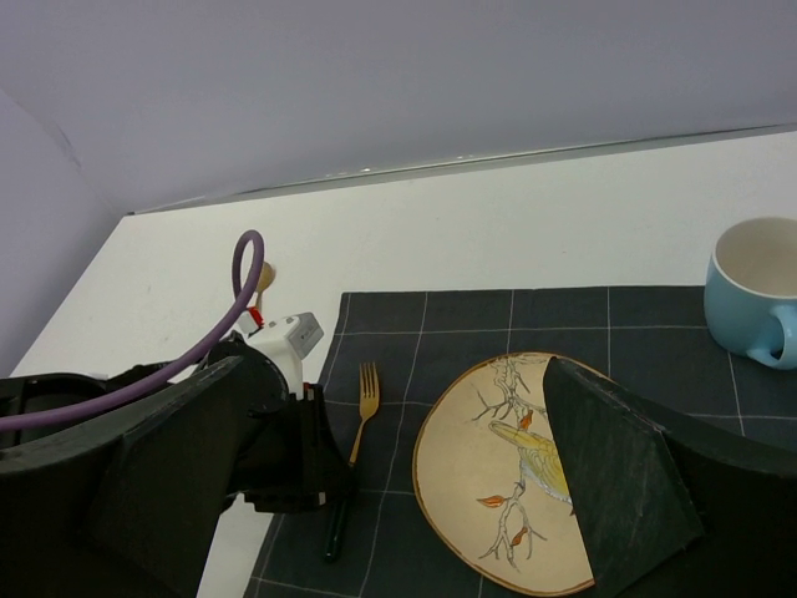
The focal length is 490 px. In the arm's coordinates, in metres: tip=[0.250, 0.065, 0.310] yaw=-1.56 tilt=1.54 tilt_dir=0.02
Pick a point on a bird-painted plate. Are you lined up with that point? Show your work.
Bird-painted plate: pixel (491, 486)
Going straight down, the gripper lands at: (522, 563)
Error right in the picture ≈ -0.018 m
Error up in the picture ≈ 0.061 m
Picture right, in the arm's axes = (cos(yaw), sin(yaw)) = (cos(-1.56), sin(-1.56)) = (0.011, -1.000)
Picture up, in the arm's axes = (-sin(yaw), cos(yaw)) = (1.000, 0.011)
Move = error right × picture right + error up × picture up = -0.018 × (0.011, -1.000) + 0.061 × (1.000, 0.011) = (0.061, 0.019) m
New position = tip + move = (0.250, 0.065) + (0.061, 0.019) = (0.311, 0.084) m
Distance to move = √(0.061² + 0.019²) = 0.064 m
Lined up (within 0.02 m)? 0.064 ≥ 0.02, so no
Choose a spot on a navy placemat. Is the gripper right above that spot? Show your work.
Navy placemat: pixel (643, 335)
Going straight down, the gripper lands at: (522, 563)
Error right in the picture ≈ 0.139 m
Error up in the picture ≈ 0.188 m
Picture right, in the arm's axes = (cos(yaw), sin(yaw)) = (cos(-1.56), sin(-1.56)) = (0.011, -1.000)
Picture up, in the arm's axes = (-sin(yaw), cos(yaw)) = (1.000, 0.011)
Move = error right × picture right + error up × picture up = 0.139 × (0.011, -1.000) + 0.188 × (1.000, 0.011) = (0.190, -0.137) m
New position = tip + move = (0.250, 0.065) + (0.190, -0.137) = (0.440, -0.072) m
Distance to move = √(0.190² + (-0.137)²) = 0.234 m
Lined up (within 0.02 m)? 0.234 ≥ 0.02, so no
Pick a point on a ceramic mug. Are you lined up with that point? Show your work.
Ceramic mug: pixel (765, 295)
Going straight down, the gripper lands at: (522, 563)
Error right in the picture ≈ 0.203 m
Error up in the picture ≈ 0.142 m
Picture right, in the arm's axes = (cos(yaw), sin(yaw)) = (cos(-1.56), sin(-1.56)) = (0.011, -1.000)
Picture up, in the arm's axes = (-sin(yaw), cos(yaw)) = (1.000, 0.011)
Move = error right × picture right + error up × picture up = 0.203 × (0.011, -1.000) + 0.142 × (1.000, 0.011) = (0.144, -0.201) m
New position = tip + move = (0.250, 0.065) + (0.144, -0.201) = (0.394, -0.136) m
Distance to move = √(0.144² + (-0.201)²) = 0.247 m
Lined up (within 0.02 m)? 0.247 ≥ 0.02, so no
